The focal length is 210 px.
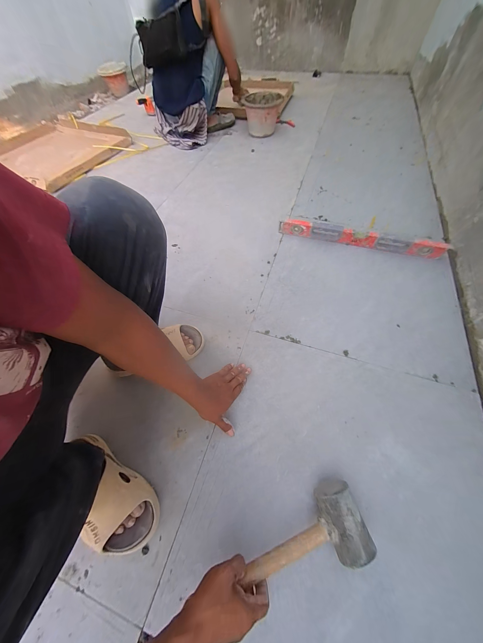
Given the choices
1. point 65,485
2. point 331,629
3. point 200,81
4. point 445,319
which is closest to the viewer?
point 65,485

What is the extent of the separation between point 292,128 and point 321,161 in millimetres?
513

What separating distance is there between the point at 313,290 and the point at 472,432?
1.677 ft

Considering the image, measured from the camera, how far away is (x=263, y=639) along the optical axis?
0.344 metres

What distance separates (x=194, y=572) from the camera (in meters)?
0.384

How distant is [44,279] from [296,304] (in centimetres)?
61.4

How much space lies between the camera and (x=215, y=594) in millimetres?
284

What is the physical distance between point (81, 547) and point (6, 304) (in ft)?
1.769

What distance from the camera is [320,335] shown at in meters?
0.621

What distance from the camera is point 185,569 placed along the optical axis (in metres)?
0.388

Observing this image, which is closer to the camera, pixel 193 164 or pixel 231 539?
pixel 231 539

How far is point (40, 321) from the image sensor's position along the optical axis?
183 mm

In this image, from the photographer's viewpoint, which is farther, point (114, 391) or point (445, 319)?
point (445, 319)

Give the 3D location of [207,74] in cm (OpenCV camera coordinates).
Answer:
(-18.9, -137.3, 117.4)

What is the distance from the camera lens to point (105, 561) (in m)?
0.402

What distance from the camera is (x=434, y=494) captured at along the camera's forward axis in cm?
42.1

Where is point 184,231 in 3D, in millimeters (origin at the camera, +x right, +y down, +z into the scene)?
(-237, -376, 880)

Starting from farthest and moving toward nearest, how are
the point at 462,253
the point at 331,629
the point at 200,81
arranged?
the point at 200,81 → the point at 462,253 → the point at 331,629

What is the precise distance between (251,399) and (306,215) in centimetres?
81.3

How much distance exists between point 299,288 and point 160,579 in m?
0.756

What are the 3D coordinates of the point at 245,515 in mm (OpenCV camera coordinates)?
(8, 385, 417)

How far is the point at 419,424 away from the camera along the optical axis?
0.490 metres

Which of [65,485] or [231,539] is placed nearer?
[65,485]
